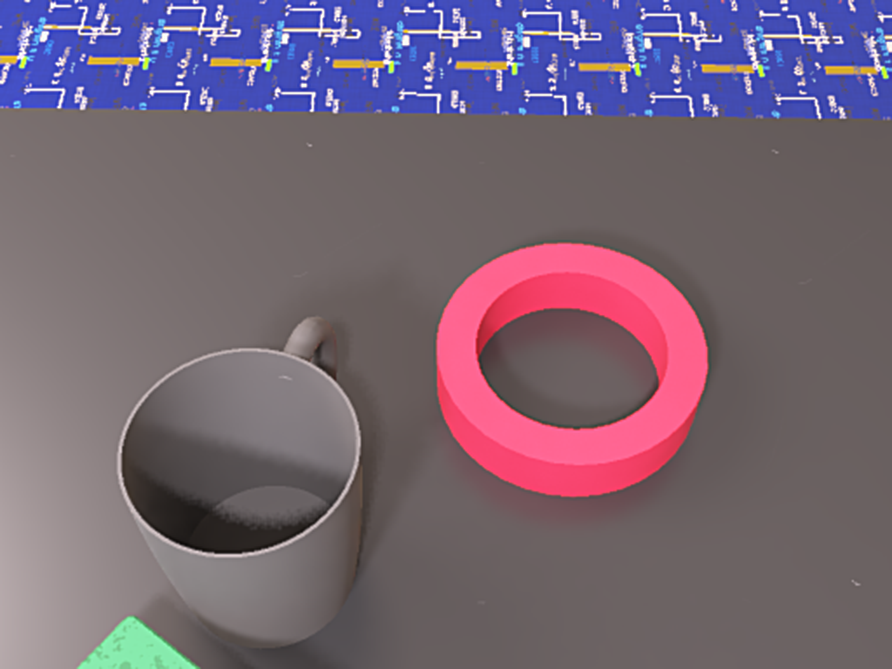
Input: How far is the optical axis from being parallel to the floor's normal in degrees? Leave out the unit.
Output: 36
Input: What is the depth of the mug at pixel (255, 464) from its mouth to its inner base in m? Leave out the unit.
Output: 0.082
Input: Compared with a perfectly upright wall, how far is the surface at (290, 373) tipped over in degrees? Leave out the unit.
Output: 1
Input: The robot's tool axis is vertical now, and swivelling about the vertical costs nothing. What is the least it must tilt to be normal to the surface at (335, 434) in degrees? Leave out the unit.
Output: 87
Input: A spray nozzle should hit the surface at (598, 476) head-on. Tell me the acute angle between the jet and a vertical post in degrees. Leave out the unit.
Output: 90
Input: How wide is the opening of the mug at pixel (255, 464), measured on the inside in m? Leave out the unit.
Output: 0.074
